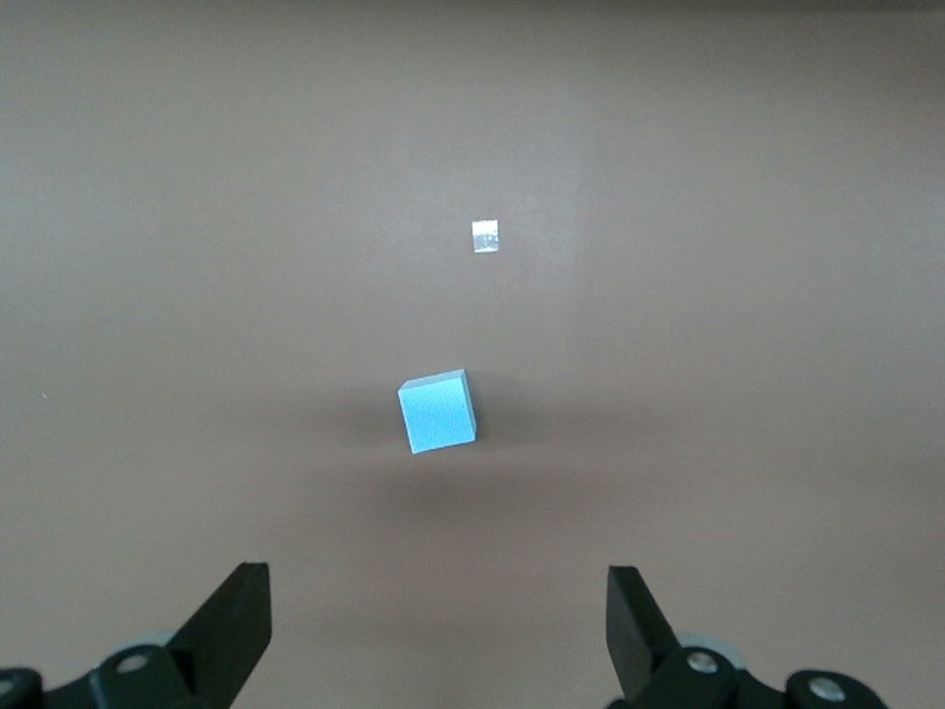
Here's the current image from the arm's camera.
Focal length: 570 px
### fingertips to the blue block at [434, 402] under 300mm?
No.

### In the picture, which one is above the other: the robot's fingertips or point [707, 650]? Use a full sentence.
In the picture, the robot's fingertips are above point [707, 650].

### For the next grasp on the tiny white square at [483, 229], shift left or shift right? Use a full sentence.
To line up with the tiny white square at [483, 229], the gripper must shift right.

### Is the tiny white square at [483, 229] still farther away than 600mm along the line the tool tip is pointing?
No.

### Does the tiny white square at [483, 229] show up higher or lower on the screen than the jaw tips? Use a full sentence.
The tiny white square at [483, 229] is higher in the picture.

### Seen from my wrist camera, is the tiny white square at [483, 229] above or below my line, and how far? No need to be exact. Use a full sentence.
The vertical component of the tiny white square at [483, 229]'s offset from the gripper axis, in the wrist image, is 154mm up.

